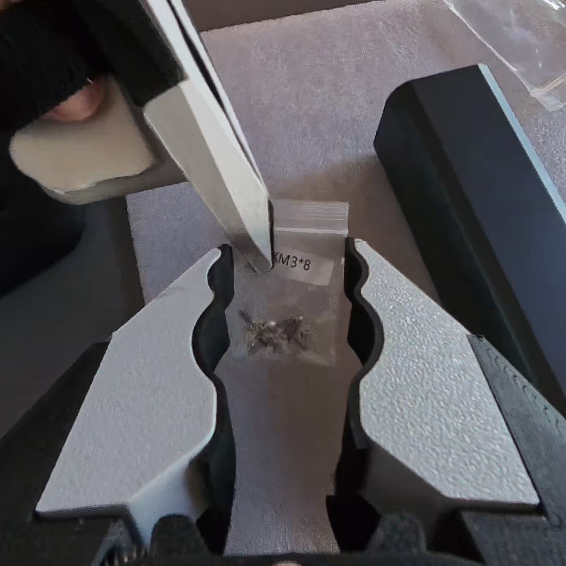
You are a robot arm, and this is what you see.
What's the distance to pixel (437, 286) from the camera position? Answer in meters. 0.177 m
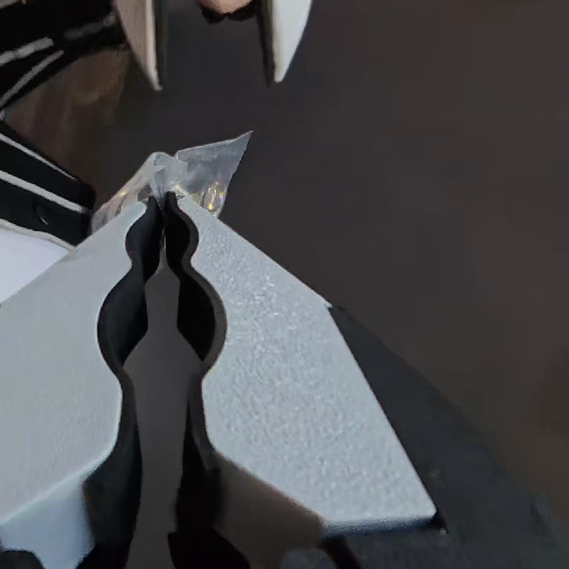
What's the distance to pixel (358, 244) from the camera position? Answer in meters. 0.229 m
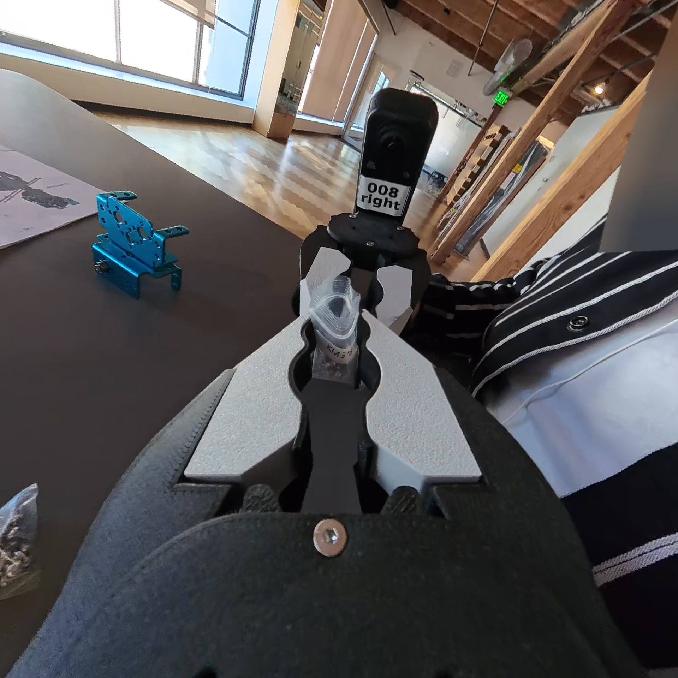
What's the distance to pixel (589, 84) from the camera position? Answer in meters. 4.610 m
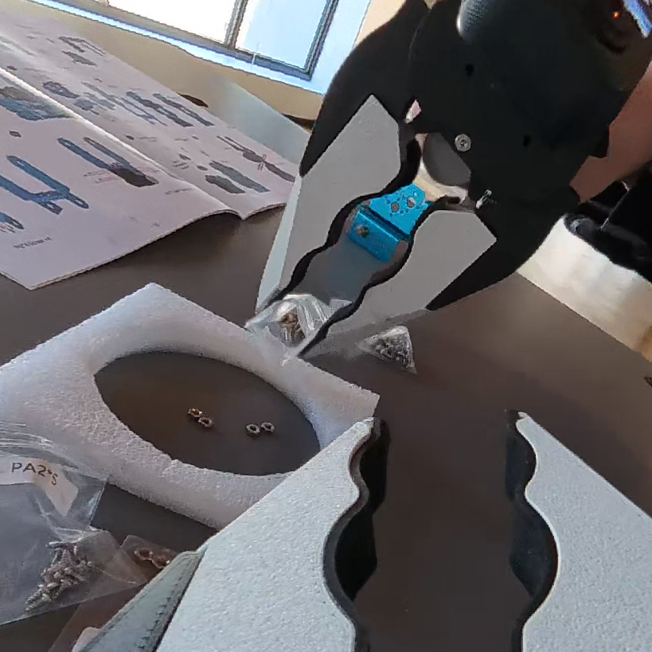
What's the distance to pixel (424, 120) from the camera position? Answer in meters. 0.254 m
